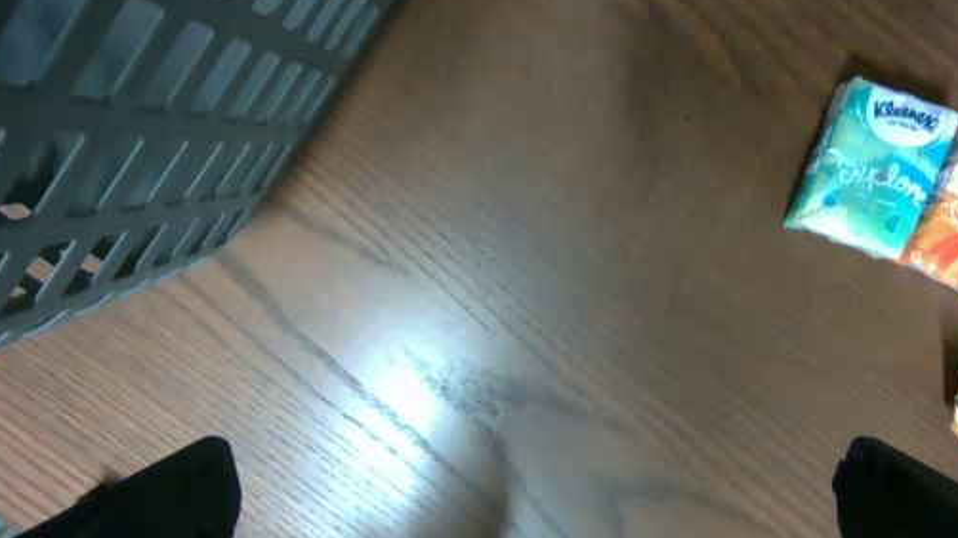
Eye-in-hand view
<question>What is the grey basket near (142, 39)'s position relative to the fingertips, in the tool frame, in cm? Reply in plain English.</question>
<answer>The end effector reaches the grey basket near (142, 39) with its fingertips after moving 9.5 centimeters left, 5.4 centimeters up and 8.9 centimeters forward.</answer>
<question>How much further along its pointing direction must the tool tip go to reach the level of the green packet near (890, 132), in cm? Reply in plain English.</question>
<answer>Projected onto the approach axis, the distance from the fingertips to the green packet near (890, 132) comes to 20.8 centimeters.</answer>
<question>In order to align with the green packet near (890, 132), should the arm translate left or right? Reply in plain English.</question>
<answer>Relative to my fingers, the green packet near (890, 132) is on my right.</answer>
